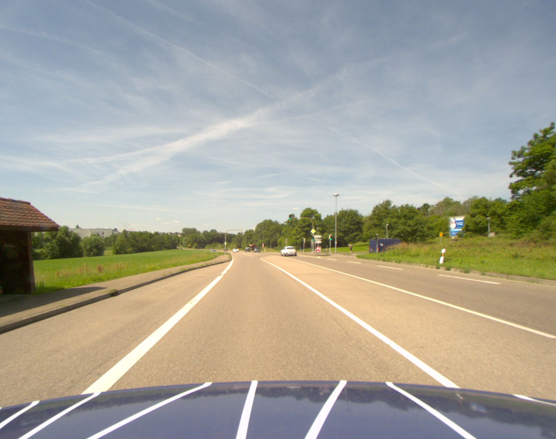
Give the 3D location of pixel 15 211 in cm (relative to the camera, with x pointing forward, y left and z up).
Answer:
(754, 819, 27)

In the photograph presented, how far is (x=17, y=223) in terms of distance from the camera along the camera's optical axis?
23.0 ft

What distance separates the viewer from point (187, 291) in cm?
991

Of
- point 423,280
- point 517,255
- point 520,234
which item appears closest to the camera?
point 423,280

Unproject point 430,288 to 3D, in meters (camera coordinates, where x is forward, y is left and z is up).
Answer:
(9.80, -5.45, -2.52)

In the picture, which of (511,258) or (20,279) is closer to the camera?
(20,279)

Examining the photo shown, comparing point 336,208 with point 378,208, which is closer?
point 336,208

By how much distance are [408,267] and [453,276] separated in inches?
186

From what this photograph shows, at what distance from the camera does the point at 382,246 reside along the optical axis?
4304 centimetres

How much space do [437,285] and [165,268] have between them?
58.3 ft

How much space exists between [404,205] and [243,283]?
64314mm

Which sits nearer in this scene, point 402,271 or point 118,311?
point 118,311

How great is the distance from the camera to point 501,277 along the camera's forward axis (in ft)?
37.0

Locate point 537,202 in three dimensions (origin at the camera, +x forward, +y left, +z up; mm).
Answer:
(26173, -23130, 1337)

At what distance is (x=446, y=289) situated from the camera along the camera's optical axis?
9469 mm

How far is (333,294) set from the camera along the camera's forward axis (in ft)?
28.7

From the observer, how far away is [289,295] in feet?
29.1

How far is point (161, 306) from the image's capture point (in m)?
7.31

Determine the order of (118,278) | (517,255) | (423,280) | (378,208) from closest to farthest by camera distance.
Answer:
(423,280), (118,278), (517,255), (378,208)

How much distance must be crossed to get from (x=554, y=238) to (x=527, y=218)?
10771 millimetres

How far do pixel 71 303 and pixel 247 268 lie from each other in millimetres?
13328

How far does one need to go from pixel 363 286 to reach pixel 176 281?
9047mm

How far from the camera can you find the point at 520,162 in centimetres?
3384
